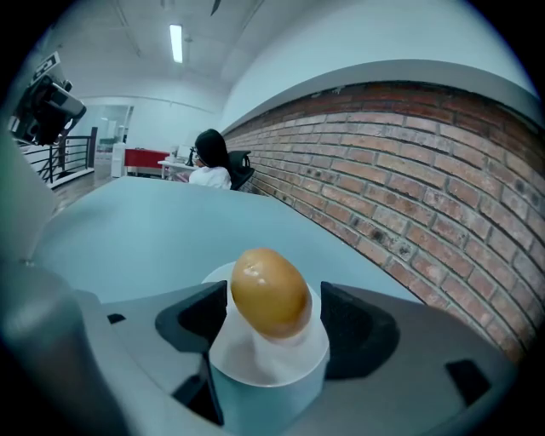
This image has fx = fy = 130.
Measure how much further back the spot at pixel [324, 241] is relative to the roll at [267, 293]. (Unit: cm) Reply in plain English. From the camera, the spot at pixel [324, 241] is more distant than the roll at [267, 293] by 33.5 centimetres.
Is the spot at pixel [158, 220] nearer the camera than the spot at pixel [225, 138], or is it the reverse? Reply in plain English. Of the spot at pixel [158, 220] and the spot at pixel [225, 138], the shallower in depth is the spot at pixel [158, 220].
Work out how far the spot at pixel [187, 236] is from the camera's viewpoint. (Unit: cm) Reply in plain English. The spot at pixel [187, 236] sits 21.6 centimetres from the camera.
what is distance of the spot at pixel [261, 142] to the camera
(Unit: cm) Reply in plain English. The distance between the lens and the spot at pixel [261, 142] is 106.4 centimetres.
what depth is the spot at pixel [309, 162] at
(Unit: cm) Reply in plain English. The camera depth at the spot at pixel [309, 162] is 60.9 centimetres.
